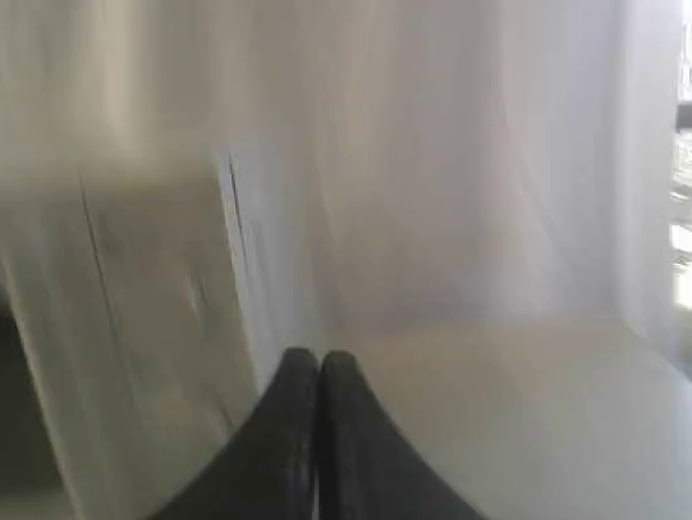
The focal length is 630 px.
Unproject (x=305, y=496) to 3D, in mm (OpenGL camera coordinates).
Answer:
(-5, -27, -74)

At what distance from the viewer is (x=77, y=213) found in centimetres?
37.0

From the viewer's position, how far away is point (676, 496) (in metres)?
0.456

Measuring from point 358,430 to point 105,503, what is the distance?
0.398 metres

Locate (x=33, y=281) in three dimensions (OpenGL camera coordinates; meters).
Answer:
(-0.187, -0.013, -0.373)

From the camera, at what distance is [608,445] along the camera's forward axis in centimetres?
52.0

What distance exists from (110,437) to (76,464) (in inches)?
1.06

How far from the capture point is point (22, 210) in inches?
14.67

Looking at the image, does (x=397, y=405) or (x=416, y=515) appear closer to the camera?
(x=416, y=515)

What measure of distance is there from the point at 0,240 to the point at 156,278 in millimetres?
98

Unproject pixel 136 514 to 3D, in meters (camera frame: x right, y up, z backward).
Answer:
(-0.143, -0.172, -0.435)

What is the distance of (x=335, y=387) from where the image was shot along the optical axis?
103 millimetres

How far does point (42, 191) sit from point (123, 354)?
0.114 meters

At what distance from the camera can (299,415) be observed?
0.301 feet

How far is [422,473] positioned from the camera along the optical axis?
3.11 inches

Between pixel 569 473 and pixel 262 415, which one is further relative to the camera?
pixel 569 473

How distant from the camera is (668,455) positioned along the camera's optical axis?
0.499 meters

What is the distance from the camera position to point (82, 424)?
0.402m

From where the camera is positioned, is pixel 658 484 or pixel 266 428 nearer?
pixel 266 428

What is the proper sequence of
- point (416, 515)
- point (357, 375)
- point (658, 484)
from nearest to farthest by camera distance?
point (416, 515)
point (357, 375)
point (658, 484)

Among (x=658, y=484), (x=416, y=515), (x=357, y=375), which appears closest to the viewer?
(x=416, y=515)

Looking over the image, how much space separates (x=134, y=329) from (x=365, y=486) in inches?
13.79
